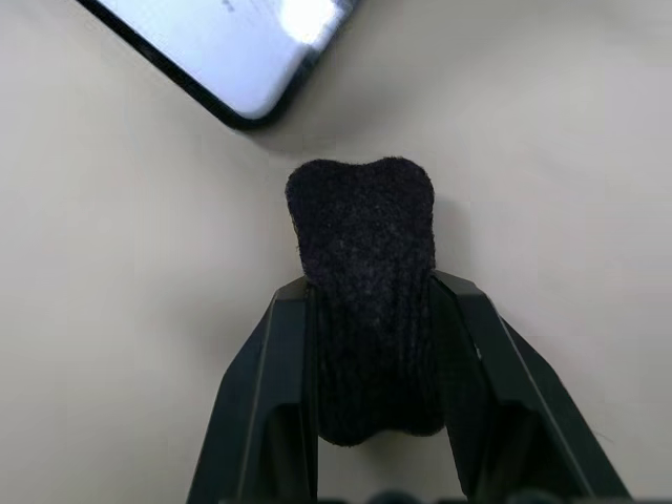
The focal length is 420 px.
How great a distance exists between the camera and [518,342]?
0.069 meters

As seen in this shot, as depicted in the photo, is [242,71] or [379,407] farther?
[242,71]

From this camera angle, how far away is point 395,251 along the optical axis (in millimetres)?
90

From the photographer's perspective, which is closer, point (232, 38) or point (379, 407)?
point (379, 407)

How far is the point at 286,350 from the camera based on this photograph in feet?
0.221

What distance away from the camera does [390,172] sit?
0.096 metres

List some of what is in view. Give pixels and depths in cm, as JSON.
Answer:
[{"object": "eraser", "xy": [368, 306], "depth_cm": 8.7}]

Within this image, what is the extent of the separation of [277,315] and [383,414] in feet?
0.107

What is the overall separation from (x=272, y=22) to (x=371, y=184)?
2.22 inches

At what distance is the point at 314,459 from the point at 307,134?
0.296 feet

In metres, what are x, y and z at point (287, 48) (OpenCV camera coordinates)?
(-0.012, -0.055, 0.112)

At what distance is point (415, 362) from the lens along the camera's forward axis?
86 millimetres

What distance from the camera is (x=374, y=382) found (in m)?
0.086

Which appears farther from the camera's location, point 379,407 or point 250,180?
point 250,180

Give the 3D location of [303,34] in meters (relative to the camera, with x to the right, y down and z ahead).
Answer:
(-0.007, -0.058, 0.111)

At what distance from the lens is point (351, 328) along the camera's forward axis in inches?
3.41

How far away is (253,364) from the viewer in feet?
0.220

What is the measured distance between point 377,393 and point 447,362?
17mm
